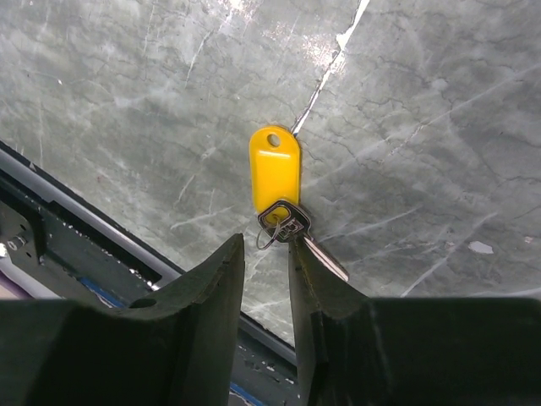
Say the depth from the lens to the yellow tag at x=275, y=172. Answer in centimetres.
14.3 centimetres
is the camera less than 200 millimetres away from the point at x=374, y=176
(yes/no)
yes
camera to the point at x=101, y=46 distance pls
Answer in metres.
0.150 metres
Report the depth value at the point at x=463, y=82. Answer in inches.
4.0 inches
